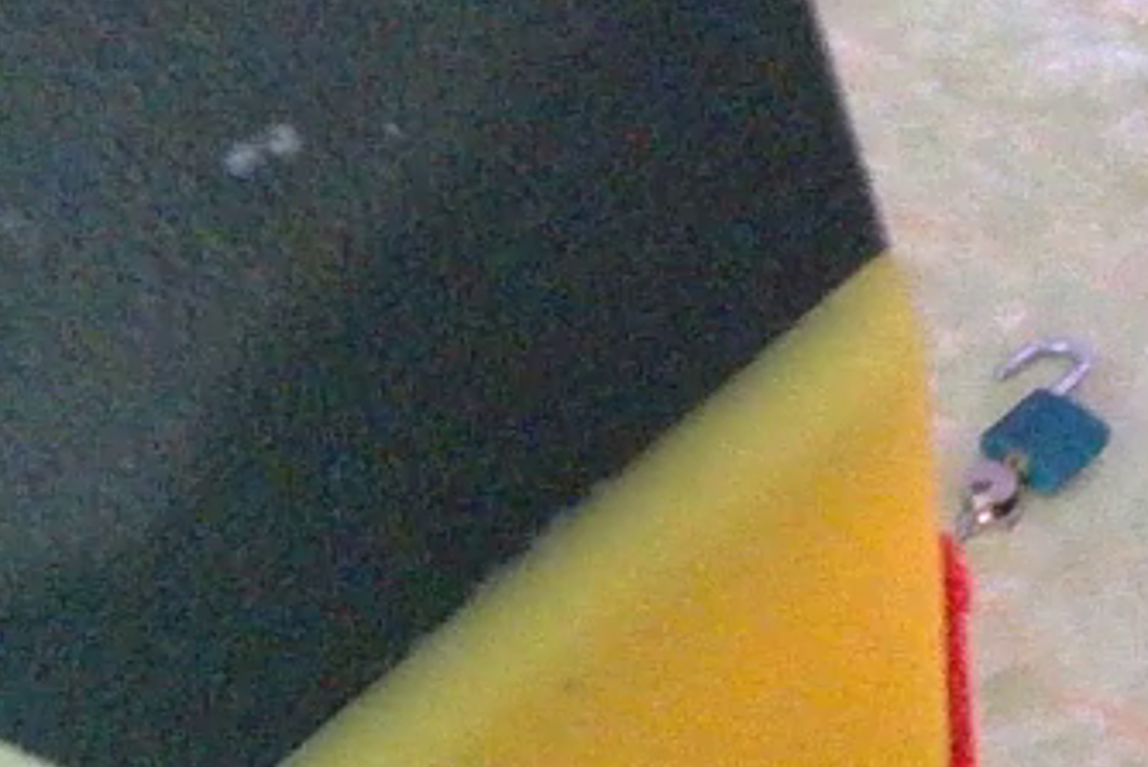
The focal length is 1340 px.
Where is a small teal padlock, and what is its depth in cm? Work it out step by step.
Position in the image: (1036, 448)
Edge pixels: (989, 430), (1095, 460)
Span in the image = √((1095 - 989)² + (460 - 430)²) = 110 px
Real span ≈ 2.8 cm
Distance = focal length · real span / span in the image = 1340 · 2.8 / 110 = 34.1 cm
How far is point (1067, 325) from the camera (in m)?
0.395
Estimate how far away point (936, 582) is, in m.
0.064
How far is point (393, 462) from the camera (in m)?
0.050
